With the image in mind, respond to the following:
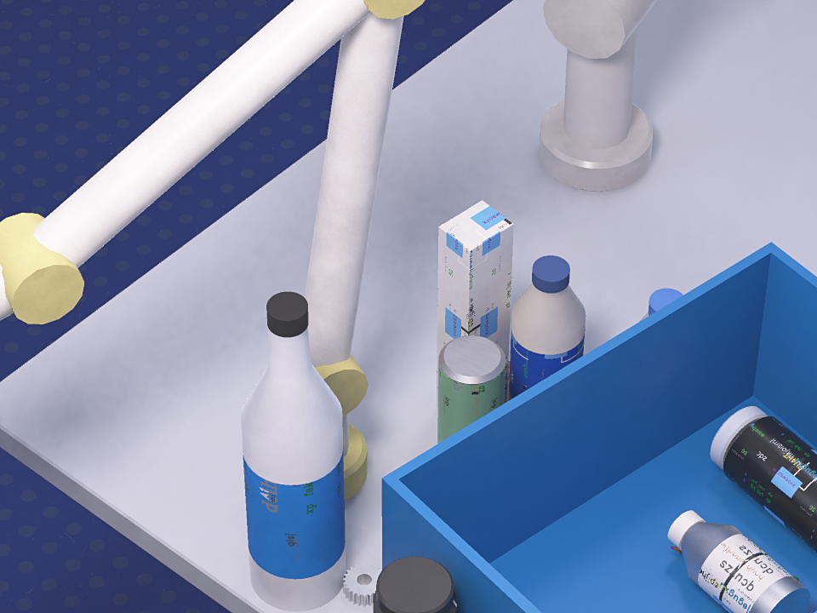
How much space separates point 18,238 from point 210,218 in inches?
69.35

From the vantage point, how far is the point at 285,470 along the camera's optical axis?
212.0 cm

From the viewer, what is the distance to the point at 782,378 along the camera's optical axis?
234.9 cm

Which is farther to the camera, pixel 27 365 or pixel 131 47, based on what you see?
pixel 131 47

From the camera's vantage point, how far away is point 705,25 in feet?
9.004

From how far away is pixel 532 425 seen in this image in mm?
2190

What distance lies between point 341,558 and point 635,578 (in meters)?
0.234

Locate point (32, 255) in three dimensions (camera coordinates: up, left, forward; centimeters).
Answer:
(3.5, 26.0, 198.0)

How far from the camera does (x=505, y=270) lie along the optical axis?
2.274 meters

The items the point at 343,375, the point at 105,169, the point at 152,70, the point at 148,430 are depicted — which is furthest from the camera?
the point at 152,70

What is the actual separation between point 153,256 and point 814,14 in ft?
3.964

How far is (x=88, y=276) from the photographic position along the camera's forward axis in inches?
144.68

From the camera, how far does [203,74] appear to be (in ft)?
12.980

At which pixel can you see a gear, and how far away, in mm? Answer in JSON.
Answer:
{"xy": [357, 581], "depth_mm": 2243}

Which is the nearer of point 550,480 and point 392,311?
point 550,480

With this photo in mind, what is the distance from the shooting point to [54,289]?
1.990 metres

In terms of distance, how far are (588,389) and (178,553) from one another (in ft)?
1.168

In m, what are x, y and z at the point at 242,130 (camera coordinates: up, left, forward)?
(0.238, 0.224, 3.874)
